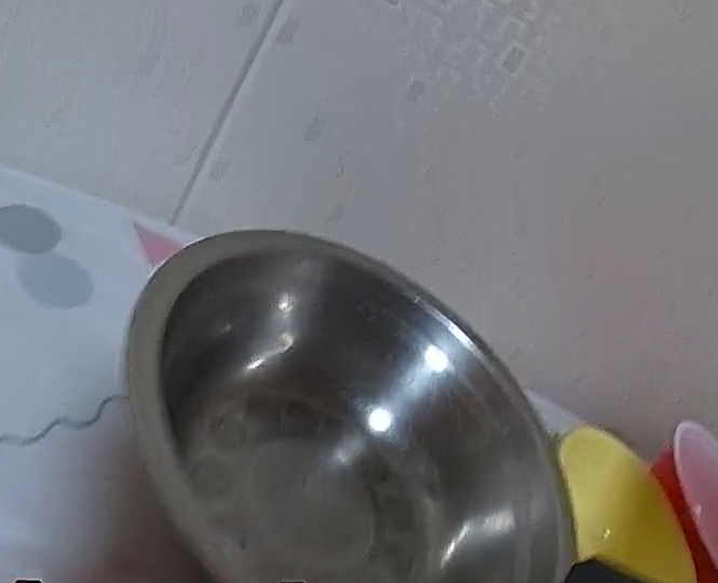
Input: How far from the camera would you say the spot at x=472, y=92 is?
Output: about 0.296 meters
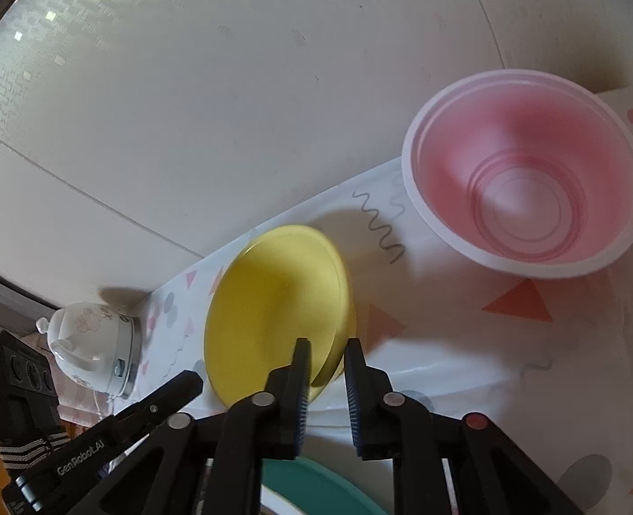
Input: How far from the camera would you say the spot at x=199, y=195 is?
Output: about 0.252 meters
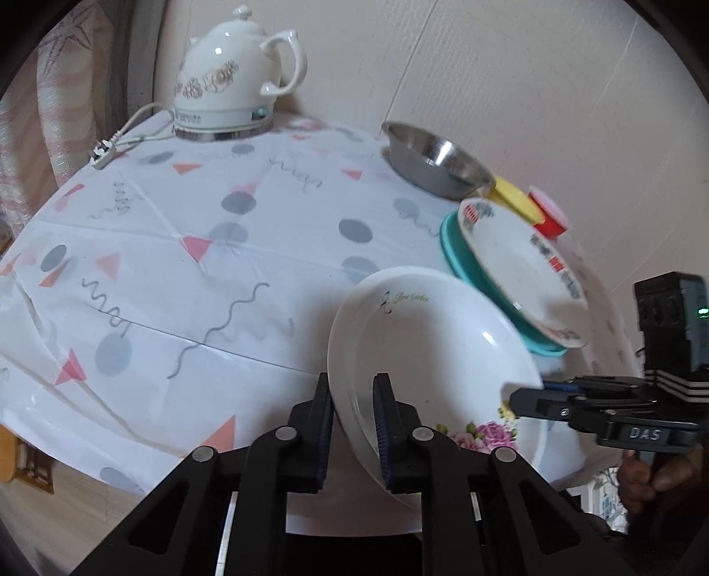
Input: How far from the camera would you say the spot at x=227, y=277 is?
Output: about 0.162 meters
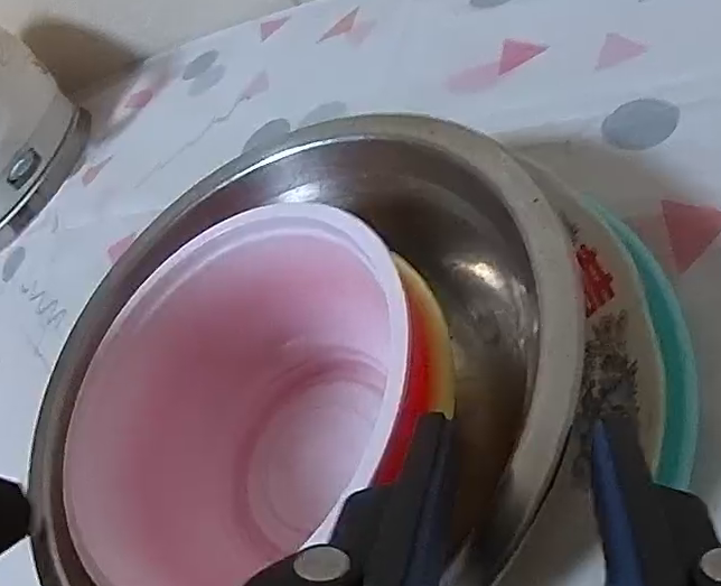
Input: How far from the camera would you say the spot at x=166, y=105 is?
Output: about 0.460 meters
